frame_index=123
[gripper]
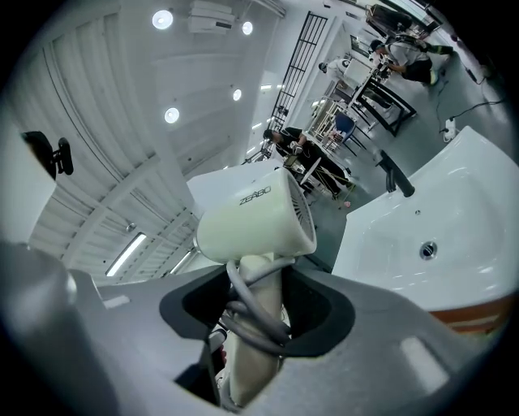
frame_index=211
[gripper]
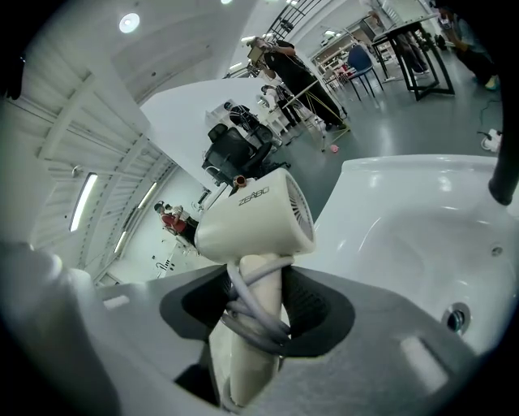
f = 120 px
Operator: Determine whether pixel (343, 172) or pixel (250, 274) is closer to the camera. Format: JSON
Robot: {"estimate": "pixel (250, 274)"}
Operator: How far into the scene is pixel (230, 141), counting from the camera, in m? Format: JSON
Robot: {"estimate_m": 1.71}
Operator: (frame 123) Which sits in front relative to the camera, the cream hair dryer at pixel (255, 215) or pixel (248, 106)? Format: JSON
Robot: {"estimate": "cream hair dryer at pixel (255, 215)"}
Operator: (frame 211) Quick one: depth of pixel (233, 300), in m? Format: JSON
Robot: {"estimate_m": 0.08}
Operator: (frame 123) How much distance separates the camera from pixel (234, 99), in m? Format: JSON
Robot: {"estimate_m": 4.18}
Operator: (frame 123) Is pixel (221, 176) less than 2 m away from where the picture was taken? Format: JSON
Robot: {"estimate": false}
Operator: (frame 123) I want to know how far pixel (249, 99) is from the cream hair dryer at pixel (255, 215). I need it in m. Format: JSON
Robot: {"estimate_m": 6.98}
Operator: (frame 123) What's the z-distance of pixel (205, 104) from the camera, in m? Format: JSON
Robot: {"estimate_m": 4.03}
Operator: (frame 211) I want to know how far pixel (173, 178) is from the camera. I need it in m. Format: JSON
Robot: {"estimate_m": 4.22}
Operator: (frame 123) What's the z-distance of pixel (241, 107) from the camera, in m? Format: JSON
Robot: {"estimate_m": 5.23}
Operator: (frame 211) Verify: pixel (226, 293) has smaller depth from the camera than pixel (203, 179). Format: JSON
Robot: {"estimate": true}
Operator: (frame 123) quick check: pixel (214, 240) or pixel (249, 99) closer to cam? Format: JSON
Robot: {"estimate": "pixel (214, 240)"}
